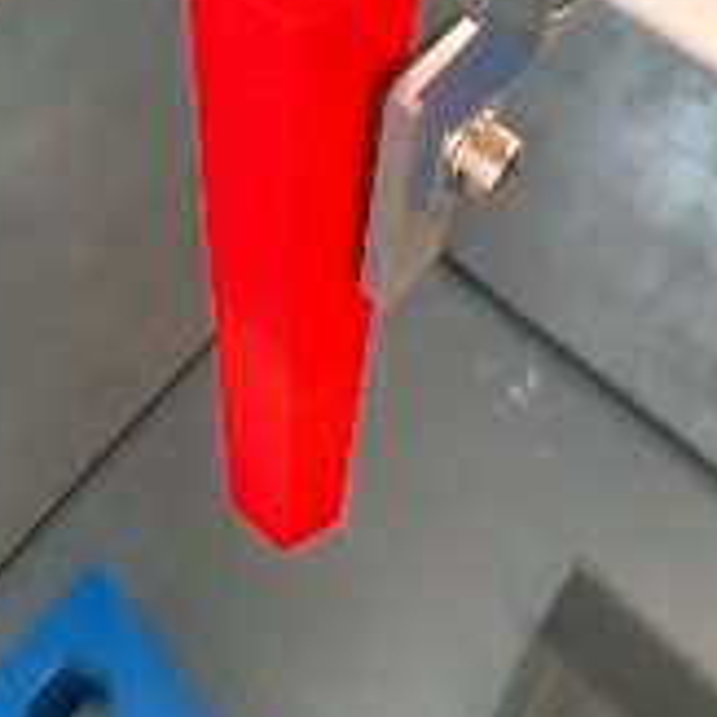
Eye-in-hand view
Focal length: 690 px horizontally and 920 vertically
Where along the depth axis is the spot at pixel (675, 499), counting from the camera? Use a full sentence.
From the viewpoint of this photo, the spot at pixel (675, 499) is 46.1 centimetres away.
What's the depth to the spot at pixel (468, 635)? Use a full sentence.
The camera is separated from the spot at pixel (468, 635) by 40.5 centimetres.
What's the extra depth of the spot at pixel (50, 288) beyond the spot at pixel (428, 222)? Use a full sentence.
The front-to-back separation from the spot at pixel (428, 222) back to the spot at pixel (50, 288) is 25.9 centimetres.
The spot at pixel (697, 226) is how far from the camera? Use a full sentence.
From the lens, the spot at pixel (697, 226) is about 46.5 centimetres away.
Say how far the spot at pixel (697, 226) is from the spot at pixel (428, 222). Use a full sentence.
The direct distance between the spot at pixel (697, 226) and the spot at pixel (428, 222) works out to 38.7 centimetres.
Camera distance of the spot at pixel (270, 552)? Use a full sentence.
The spot at pixel (270, 552) sits 41.3 centimetres from the camera.
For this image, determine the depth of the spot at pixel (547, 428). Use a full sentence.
The photo places the spot at pixel (547, 428) at a depth of 47.5 centimetres.
